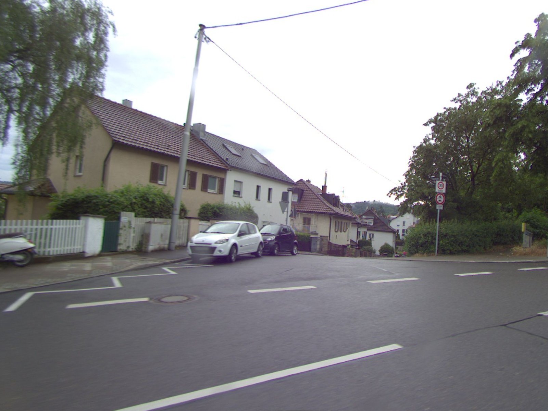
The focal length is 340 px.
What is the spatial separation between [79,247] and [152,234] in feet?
9.06

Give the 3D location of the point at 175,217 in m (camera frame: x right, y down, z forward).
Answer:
(-4.11, 0.48, 14.50)

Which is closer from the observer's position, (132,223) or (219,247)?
(219,247)

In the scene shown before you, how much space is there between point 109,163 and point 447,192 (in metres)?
19.3

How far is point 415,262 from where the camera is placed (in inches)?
460

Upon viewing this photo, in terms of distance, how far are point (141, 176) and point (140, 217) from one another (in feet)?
18.7

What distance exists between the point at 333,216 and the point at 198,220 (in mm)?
21683

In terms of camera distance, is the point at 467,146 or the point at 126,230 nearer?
the point at 126,230

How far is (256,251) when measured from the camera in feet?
48.6

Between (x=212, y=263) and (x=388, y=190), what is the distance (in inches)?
579

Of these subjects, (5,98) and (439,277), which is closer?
(439,277)

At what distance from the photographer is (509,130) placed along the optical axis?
50.5 ft

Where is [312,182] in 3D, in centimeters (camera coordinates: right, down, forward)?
(502, -285, 4386)

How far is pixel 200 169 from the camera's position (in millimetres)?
21666

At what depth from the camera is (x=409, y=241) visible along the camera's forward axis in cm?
1880

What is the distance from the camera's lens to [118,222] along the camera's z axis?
485 inches

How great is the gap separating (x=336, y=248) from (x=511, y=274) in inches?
800

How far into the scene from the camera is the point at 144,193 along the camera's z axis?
1363 centimetres

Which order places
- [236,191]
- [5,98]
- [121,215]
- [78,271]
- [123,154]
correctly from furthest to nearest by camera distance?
[236,191] > [123,154] > [121,215] > [5,98] > [78,271]

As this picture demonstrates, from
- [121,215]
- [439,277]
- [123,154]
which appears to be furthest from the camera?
[123,154]

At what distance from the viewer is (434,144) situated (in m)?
22.5

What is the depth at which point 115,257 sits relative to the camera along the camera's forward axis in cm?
1104

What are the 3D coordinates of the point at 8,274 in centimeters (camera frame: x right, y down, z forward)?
(-611, 154, 824)
